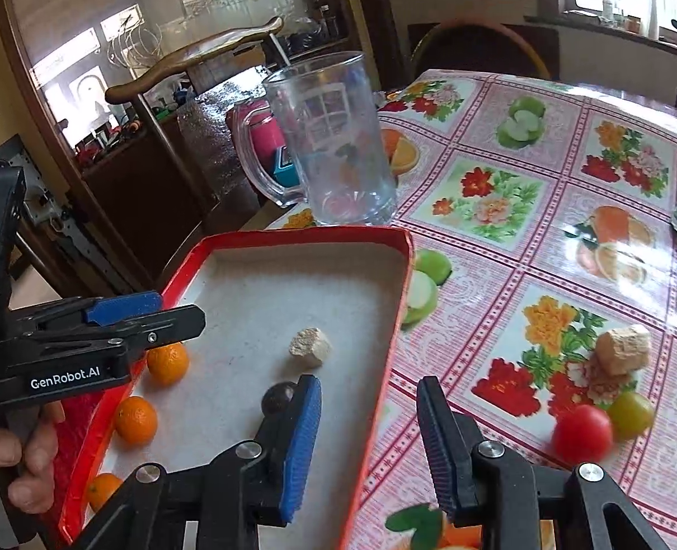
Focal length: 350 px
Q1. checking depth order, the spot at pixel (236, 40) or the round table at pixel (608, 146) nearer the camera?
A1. the round table at pixel (608, 146)

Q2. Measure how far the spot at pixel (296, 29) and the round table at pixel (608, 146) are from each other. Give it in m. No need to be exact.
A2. 1.29m

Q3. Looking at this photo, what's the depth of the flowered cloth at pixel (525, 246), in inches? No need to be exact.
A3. 9in

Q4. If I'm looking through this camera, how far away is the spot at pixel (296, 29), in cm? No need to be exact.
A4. 111cm

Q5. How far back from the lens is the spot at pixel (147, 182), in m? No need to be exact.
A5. 0.99m

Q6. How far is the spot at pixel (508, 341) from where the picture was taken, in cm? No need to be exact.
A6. 19cm

